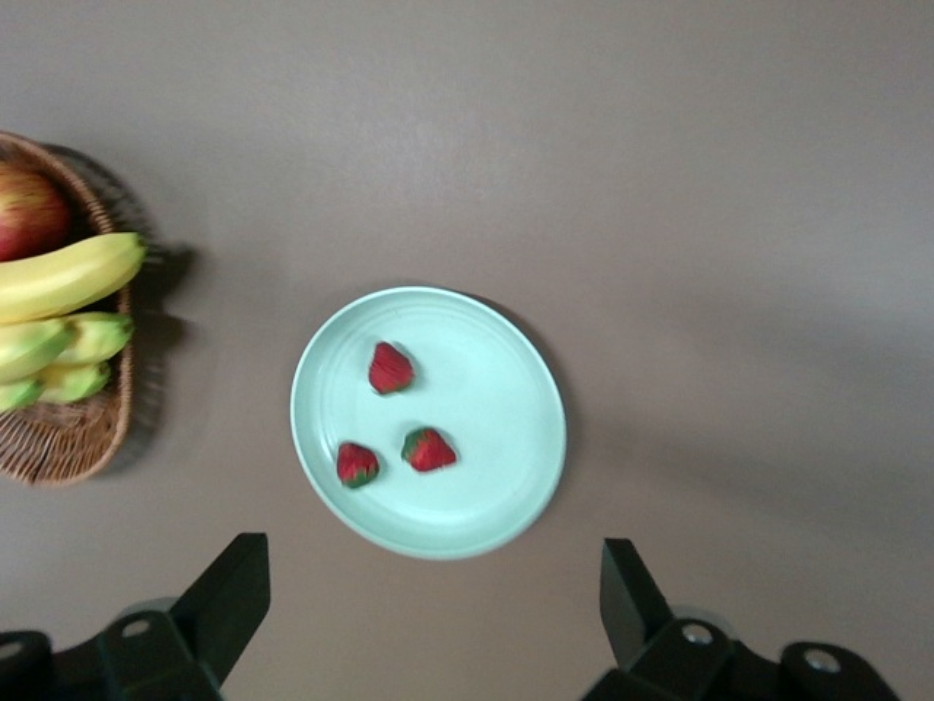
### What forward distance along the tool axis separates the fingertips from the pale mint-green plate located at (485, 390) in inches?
9.4 inches

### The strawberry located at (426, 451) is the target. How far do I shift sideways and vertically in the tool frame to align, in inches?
Left 0.8 inches, down 1.0 inches

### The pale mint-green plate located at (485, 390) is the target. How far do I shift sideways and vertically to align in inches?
Right 0.8 inches, up 0.7 inches

